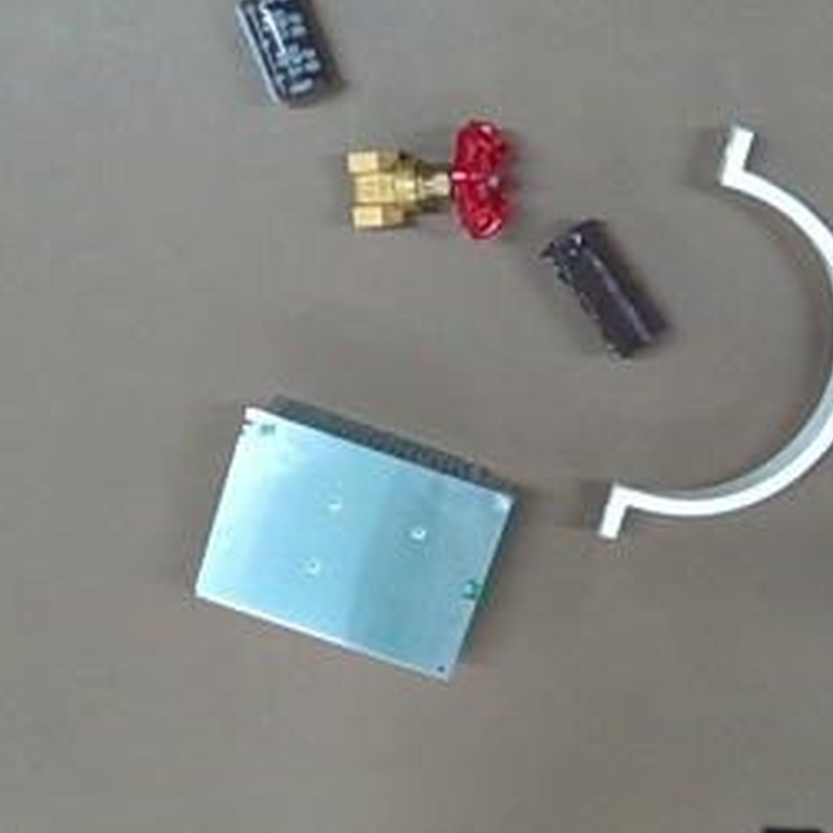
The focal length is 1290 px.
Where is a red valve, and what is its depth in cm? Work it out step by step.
Location: (482, 174)
Edges: (482, 124), (482, 237)
Size in the image = 237 - 124 = 113 px
True size ≈ 4.9 cm
Distance = focal length * true size / size in the image = 1290 * 4.9 / 113 = 55.9 cm
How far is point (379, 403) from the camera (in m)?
0.630
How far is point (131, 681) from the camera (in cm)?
67.2
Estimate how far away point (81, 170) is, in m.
0.615
